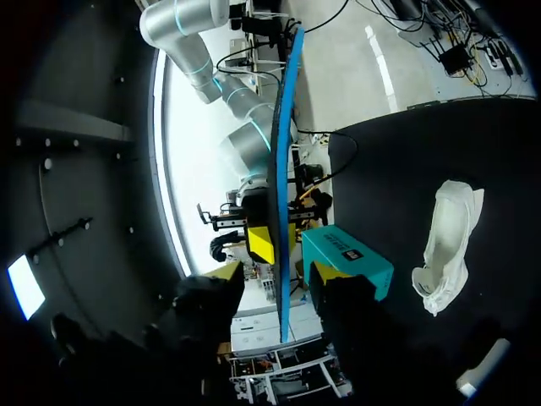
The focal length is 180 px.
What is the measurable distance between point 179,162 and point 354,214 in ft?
10.089

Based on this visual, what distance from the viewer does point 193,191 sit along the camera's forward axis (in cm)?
297.9

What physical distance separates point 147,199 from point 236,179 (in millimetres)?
1625

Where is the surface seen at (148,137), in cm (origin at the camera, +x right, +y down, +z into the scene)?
(-208.2, -102.0, 227.8)

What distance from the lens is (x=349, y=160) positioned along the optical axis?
58.6cm

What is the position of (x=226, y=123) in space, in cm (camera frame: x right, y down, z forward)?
(-82.1, -130.5, 282.6)

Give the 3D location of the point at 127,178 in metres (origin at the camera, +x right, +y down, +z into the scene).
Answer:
(-2.537, -0.349, 2.284)

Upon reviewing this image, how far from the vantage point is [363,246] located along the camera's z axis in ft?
1.783

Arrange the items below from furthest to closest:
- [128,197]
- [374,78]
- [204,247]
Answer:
1. [204,247]
2. [128,197]
3. [374,78]

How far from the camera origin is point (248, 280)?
11.378ft

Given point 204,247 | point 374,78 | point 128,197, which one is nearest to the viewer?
point 374,78

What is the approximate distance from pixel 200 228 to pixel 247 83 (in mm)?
2861

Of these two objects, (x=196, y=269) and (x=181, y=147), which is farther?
(x=196, y=269)

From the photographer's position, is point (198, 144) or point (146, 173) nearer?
point (146, 173)

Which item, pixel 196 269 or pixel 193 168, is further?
pixel 196 269

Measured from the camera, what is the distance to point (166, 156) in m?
2.771

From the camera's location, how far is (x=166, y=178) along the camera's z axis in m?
2.850

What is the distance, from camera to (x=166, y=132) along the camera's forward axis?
267.1 centimetres

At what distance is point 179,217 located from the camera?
3036 millimetres

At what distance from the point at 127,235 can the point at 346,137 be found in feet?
11.156

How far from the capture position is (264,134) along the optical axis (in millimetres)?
348

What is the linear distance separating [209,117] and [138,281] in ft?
10.690

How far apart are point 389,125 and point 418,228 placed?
0.881ft
